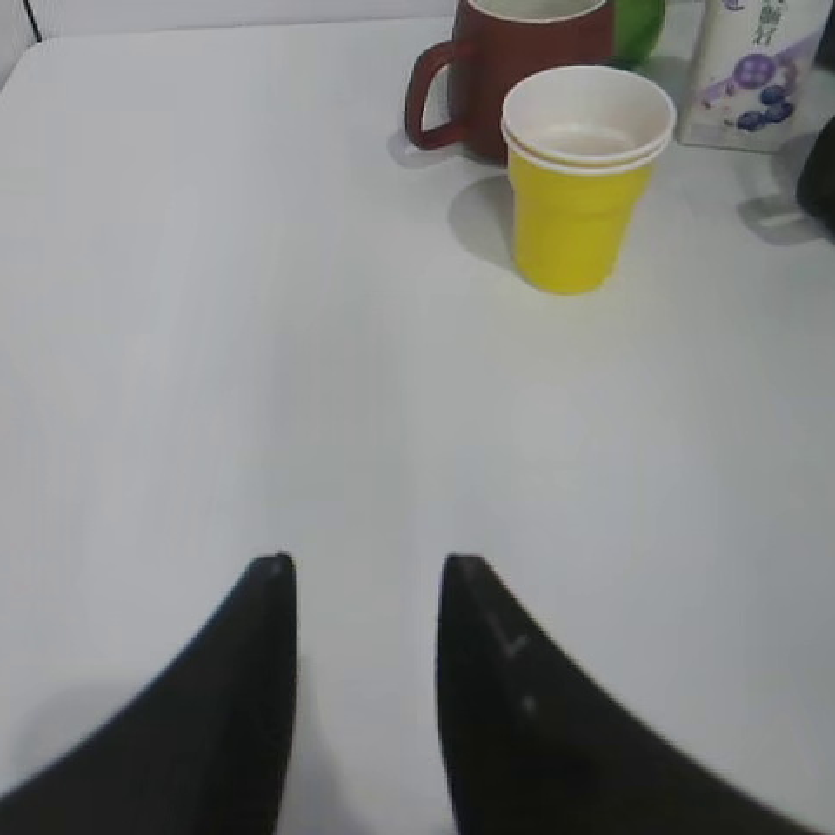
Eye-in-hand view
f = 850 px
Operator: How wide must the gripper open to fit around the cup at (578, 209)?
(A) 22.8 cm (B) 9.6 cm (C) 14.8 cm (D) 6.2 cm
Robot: D
